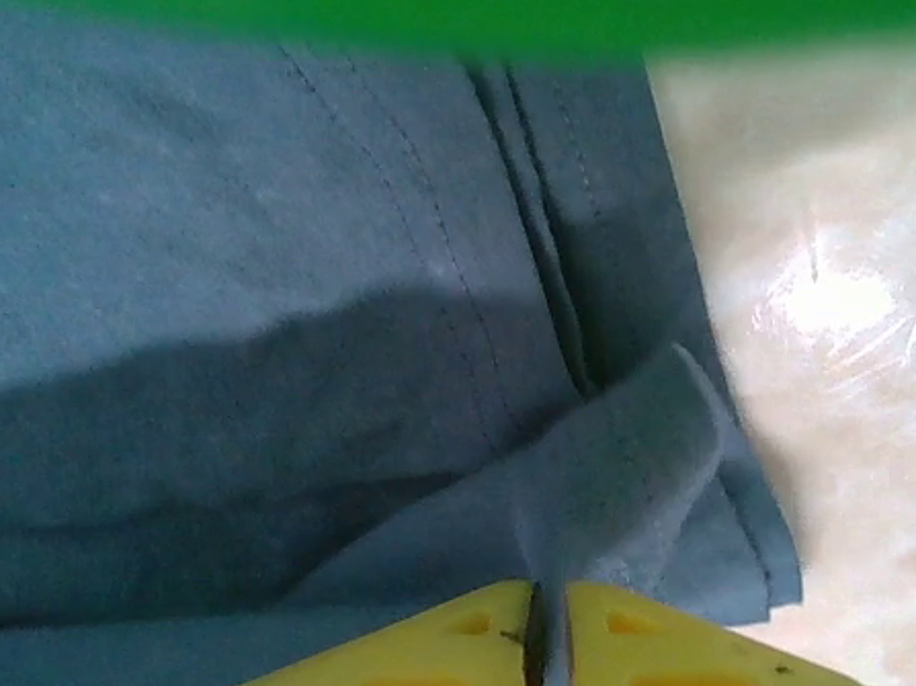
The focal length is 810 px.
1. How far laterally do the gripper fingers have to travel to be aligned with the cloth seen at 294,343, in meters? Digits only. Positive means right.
-0.043
